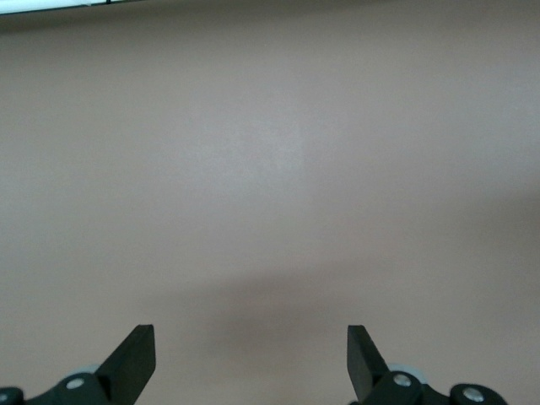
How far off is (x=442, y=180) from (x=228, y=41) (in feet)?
1.53

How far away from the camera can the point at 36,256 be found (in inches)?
22.73

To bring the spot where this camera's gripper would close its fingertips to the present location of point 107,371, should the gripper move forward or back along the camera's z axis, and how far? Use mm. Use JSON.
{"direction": "back", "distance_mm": 49}

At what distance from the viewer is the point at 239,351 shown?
59.5 cm

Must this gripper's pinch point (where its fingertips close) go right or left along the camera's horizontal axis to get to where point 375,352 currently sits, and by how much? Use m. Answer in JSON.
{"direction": "right", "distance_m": 0.049}

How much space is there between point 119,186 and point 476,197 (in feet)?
2.15

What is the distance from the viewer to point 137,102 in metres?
0.58

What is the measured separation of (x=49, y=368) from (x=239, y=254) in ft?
1.30

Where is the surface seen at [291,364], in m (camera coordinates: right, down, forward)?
(0.035, 0.292, 0.599)

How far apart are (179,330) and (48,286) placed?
24.6 centimetres

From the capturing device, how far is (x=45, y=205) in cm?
57.6

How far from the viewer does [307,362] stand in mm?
600

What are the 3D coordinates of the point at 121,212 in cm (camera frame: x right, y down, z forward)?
(-26.9, 1.1, 58.2)

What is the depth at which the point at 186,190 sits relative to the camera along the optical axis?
1.921 feet

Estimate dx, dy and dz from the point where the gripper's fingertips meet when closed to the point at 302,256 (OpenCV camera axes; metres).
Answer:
(0.065, 0.030, 0.432)

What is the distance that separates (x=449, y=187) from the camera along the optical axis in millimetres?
604

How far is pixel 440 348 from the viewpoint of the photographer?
1.999 ft

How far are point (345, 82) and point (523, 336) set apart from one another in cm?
58.4

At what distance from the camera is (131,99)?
22.77 inches

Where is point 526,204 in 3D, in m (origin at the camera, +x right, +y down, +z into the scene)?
(0.479, -0.003, 0.611)

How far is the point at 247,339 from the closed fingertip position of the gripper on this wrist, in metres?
0.47

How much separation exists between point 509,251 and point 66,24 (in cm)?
90.7

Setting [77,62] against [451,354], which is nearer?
[77,62]
